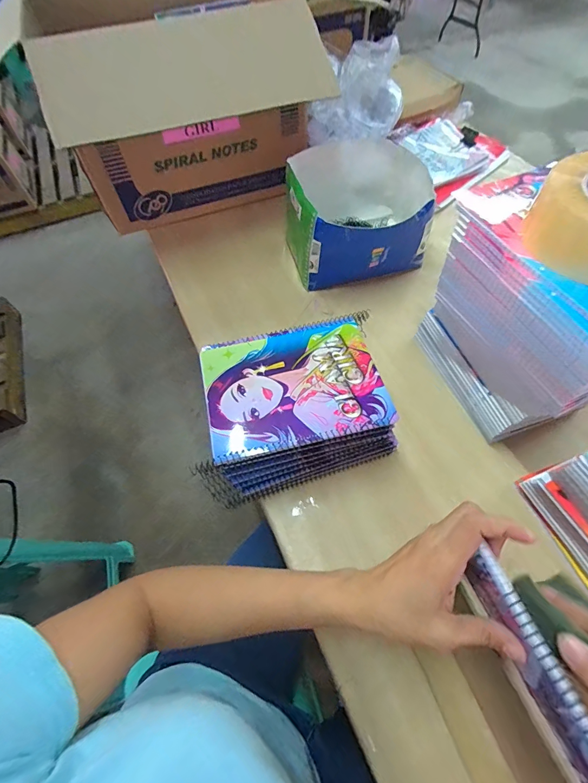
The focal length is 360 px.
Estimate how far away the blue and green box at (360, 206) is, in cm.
60.9
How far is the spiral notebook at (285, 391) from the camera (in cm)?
41.4
